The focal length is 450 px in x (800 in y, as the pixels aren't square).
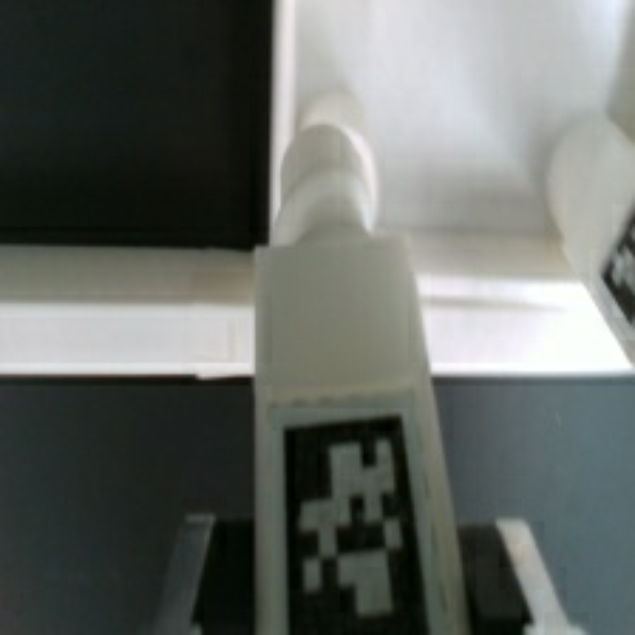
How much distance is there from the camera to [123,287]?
7.67 inches

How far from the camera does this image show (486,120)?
19.6 cm

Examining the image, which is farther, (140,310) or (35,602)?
(35,602)

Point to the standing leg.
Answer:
[327,177]

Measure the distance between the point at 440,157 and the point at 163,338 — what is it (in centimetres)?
12.9

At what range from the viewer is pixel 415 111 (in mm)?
194

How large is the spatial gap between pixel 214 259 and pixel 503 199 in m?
0.135

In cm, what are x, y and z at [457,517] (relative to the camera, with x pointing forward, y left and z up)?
(27.2, -8.2, -7.0)

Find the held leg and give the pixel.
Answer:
(347, 426)

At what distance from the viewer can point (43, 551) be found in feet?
0.872

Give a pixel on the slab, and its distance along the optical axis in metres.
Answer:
[454, 128], 0.197 metres

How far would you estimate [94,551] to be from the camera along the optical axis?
0.267m

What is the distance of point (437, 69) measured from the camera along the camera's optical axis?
0.620 ft

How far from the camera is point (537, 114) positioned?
196 mm

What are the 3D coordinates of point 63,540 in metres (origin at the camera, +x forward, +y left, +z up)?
(0.263, 0.151, -0.075)

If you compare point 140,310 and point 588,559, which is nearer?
point 140,310

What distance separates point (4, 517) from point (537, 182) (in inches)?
11.89

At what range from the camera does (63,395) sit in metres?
0.234

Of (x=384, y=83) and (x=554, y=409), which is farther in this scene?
(x=554, y=409)

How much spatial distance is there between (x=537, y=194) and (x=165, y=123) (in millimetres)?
168
